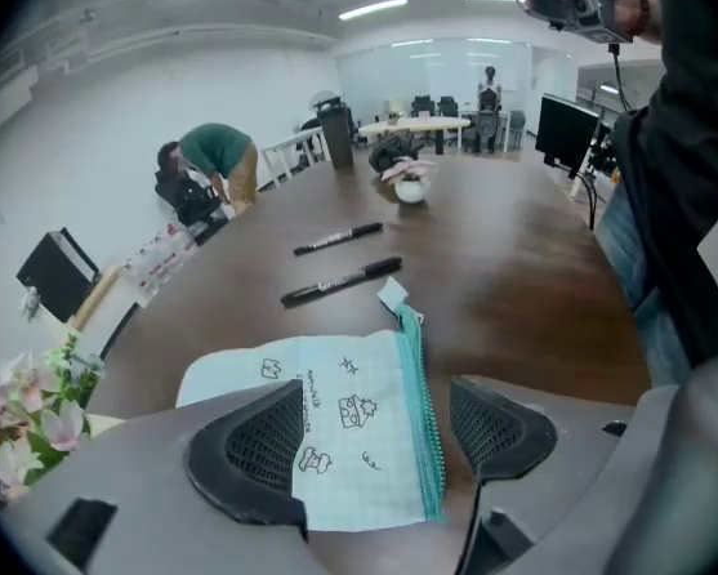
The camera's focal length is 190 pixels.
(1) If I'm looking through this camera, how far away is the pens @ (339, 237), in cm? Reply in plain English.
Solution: The pens @ (339, 237) has a depth from the camera of 28.7 cm.
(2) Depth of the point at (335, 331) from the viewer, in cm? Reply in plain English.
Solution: The camera is separated from the point at (335, 331) by 18.9 cm.
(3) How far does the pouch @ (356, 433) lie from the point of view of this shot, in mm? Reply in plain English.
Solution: Looking through the camera, the pouch @ (356, 433) is about 125 mm away.
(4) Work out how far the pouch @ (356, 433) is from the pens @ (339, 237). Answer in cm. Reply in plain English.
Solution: The pouch @ (356, 433) and the pens @ (339, 237) are 24.6 cm apart.
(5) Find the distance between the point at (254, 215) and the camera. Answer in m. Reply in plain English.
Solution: The camera sees the point at (254, 215) at a depth of 0.442 m.
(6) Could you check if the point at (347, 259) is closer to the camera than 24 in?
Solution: Yep
